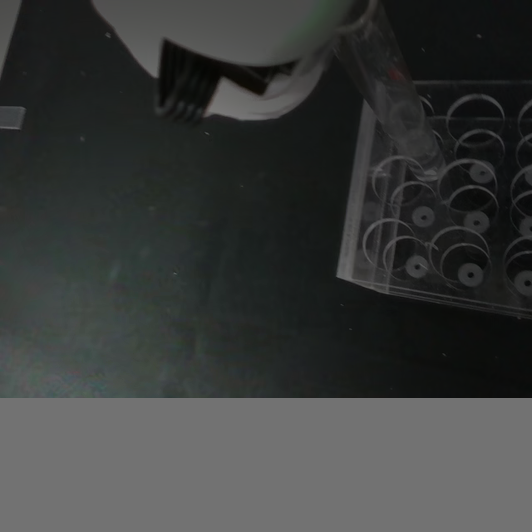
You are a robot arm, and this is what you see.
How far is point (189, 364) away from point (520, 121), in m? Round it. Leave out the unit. 0.21
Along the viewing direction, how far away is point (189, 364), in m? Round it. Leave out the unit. 0.29
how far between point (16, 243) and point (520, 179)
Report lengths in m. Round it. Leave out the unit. 0.33
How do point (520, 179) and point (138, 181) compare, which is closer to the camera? point (520, 179)
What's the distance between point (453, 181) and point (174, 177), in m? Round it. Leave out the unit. 0.17
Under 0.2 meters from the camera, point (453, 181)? no
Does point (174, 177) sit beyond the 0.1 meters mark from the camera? yes
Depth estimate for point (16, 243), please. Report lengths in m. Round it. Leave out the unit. 0.37
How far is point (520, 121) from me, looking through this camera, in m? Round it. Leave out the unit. 0.23
